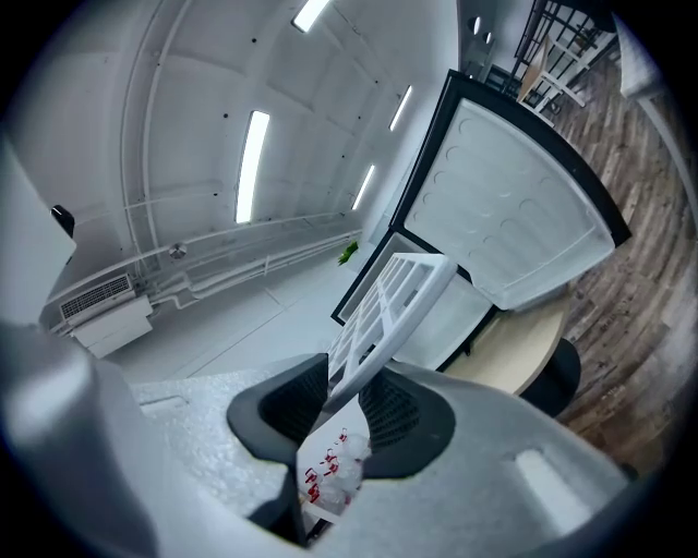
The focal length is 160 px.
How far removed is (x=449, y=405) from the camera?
0.046 m

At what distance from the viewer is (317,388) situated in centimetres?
8.8

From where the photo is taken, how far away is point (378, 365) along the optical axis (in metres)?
0.077

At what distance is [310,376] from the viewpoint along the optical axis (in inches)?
3.14

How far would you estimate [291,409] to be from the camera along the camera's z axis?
68 millimetres

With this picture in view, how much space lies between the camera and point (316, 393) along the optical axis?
88 millimetres

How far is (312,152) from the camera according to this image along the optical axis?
2.329 m

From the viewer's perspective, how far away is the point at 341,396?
0.278 ft
